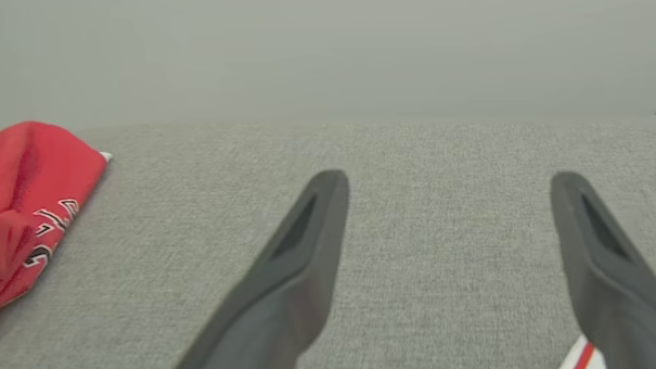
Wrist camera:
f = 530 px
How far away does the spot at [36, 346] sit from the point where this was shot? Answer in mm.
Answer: Approximately 248 mm.
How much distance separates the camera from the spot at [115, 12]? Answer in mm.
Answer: Maybe 718 mm.
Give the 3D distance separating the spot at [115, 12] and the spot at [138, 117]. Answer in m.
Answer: My estimate is 0.146 m.
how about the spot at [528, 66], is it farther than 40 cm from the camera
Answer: Yes.
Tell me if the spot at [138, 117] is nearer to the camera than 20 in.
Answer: No.
